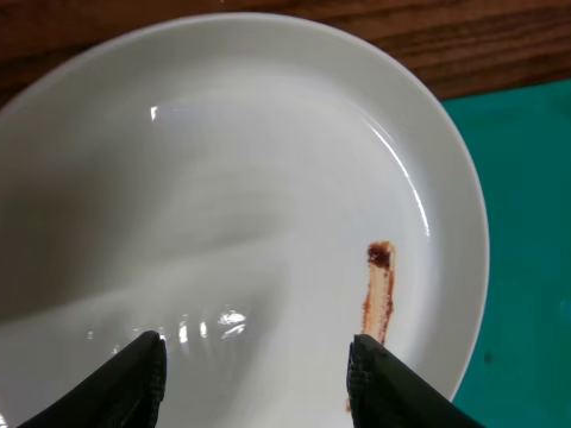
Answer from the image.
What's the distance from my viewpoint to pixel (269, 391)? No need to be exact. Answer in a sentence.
The depth is 14 cm.

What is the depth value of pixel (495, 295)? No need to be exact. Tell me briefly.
Looks like 21 cm.

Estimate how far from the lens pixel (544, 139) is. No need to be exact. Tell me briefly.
About 21 cm from the camera.

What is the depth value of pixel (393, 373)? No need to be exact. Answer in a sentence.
Its depth is about 7 cm.

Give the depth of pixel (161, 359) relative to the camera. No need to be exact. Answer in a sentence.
That's 9 cm.

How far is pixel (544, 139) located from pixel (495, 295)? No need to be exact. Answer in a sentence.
That's roughly 8 cm.

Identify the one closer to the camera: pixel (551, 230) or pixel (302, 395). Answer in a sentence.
Pixel (302, 395) is nearer.

